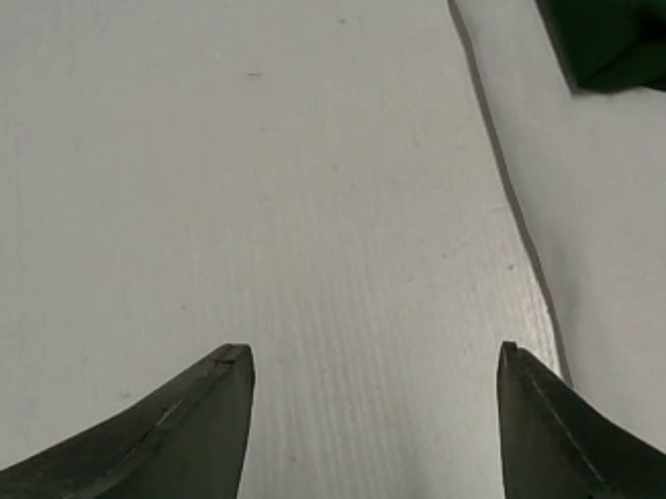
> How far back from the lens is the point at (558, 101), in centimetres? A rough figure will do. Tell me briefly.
From the viewpoint of this photo, the point at (558, 101) is 31 centimetres away.
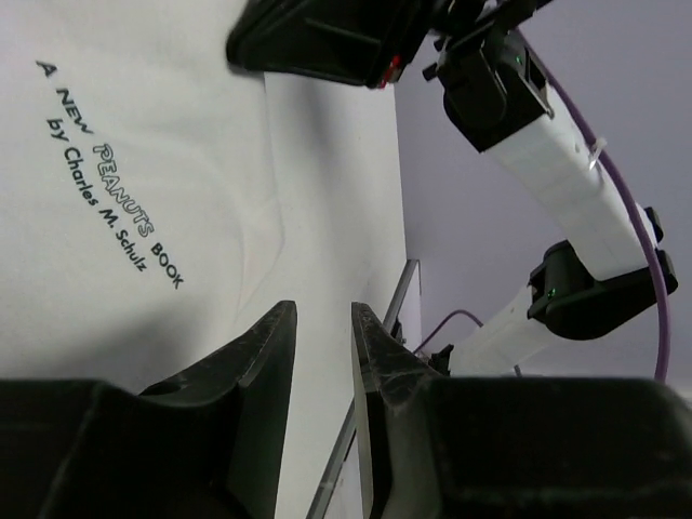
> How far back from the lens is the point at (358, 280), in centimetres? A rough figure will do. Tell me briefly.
From the viewpoint of this photo, the point at (358, 280) is 54 centimetres away.
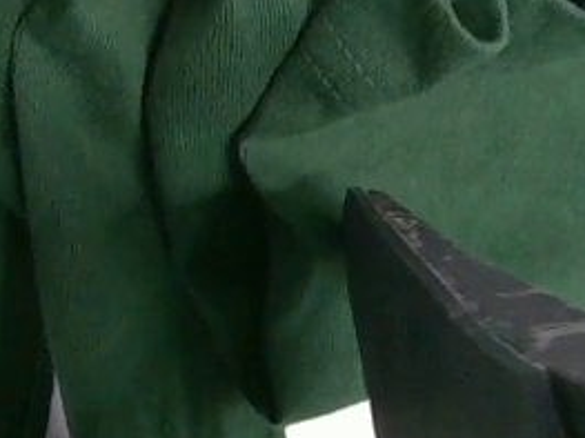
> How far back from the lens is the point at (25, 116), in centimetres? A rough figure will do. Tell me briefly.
From the viewpoint of this photo, the point at (25, 116) is 13 centimetres away.
